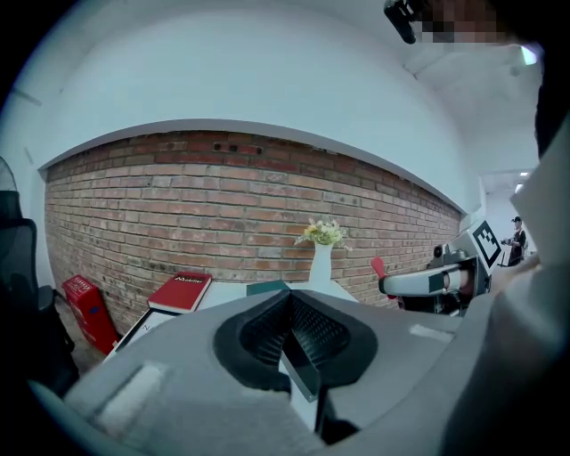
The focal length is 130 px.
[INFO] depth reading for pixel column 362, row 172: 695 millimetres
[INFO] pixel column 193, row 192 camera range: 524 millimetres
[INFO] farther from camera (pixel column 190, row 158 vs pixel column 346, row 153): Pixel column 346, row 153
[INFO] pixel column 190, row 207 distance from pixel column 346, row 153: 789 millimetres
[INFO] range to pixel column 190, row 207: 526 millimetres
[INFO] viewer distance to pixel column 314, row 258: 566 millimetres
